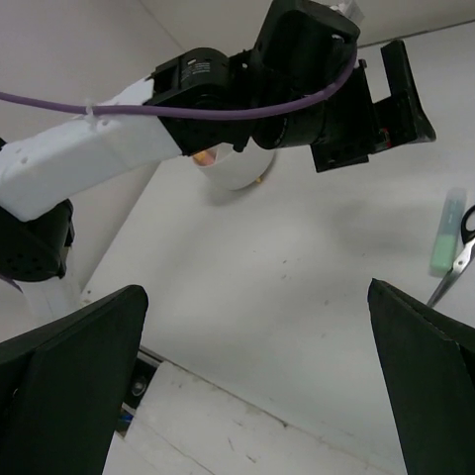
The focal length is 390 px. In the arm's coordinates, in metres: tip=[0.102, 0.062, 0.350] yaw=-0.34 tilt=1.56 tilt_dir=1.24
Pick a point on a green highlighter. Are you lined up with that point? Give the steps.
Green highlighter: at (444, 249)
Spot straight below the gripper: (454, 445)
Error right in the image ≈ 0.050 m (measured parallel to the ground, though from here the point appears left of the landing spot)
Error up in the image ≈ 0.206 m
Image right, in the arm's axes = (cos(yaw), sin(yaw)) = (cos(-0.34), sin(-0.34)) = (0.943, -0.333)
Image up, in the arm's axes = (-sin(yaw), cos(yaw)) = (0.333, 0.943)
Move = error right × image right + error up × image up = 0.050 × (0.943, -0.333) + 0.206 × (0.333, 0.943) = (0.116, 0.178) m
Goal = tip + move = (0.102, 0.062) + (0.116, 0.178) = (0.218, 0.240) m
Distance to move = √(0.116² + 0.178²) = 0.212 m
Lined up (within 0.02 m)? 0.212 ≥ 0.02, so no
